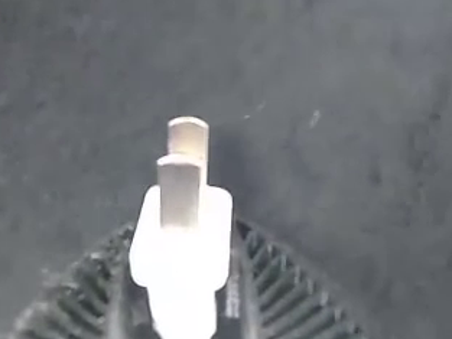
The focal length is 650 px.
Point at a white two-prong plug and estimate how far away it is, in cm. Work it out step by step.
Location: (175, 256)
Edges: (131, 260), (229, 267)
Apparent size = √((229 − 131)² + (267 − 260)²) = 98 px
True size ≈ 1.6 cm
Depth = focal length × true size / apparent size = 650 × 1.6 / 98 = 10.6 cm
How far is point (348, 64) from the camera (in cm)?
12.2
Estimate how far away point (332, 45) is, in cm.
12.1
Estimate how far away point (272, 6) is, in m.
0.118
